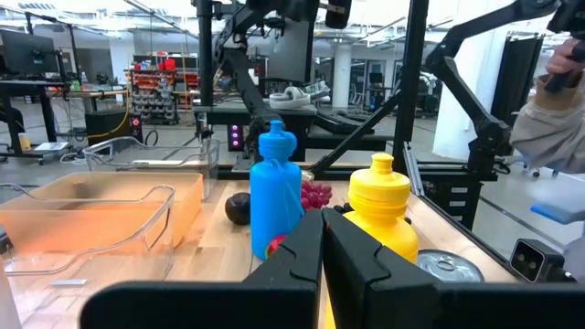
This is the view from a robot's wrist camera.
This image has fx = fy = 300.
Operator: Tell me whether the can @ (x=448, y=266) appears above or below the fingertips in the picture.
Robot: Below.
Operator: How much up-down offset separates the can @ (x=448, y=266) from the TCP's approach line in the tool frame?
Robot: 19.2 centimeters down.
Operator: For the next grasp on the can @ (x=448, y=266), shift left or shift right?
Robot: Right.
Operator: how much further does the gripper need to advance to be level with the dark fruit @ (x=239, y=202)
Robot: Roughly 37.4 centimeters.
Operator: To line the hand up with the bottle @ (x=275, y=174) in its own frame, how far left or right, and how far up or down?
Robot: 3.6 centimeters left / 8.5 centimeters down.
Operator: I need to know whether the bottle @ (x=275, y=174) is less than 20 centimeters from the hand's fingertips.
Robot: No.
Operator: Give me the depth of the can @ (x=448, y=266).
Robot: Roughly 37.5 centimeters.
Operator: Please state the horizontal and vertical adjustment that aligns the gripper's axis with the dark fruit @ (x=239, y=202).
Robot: 11.0 centimeters left / 18.2 centimeters down.
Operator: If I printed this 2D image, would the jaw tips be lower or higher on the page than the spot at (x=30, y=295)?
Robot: Higher.
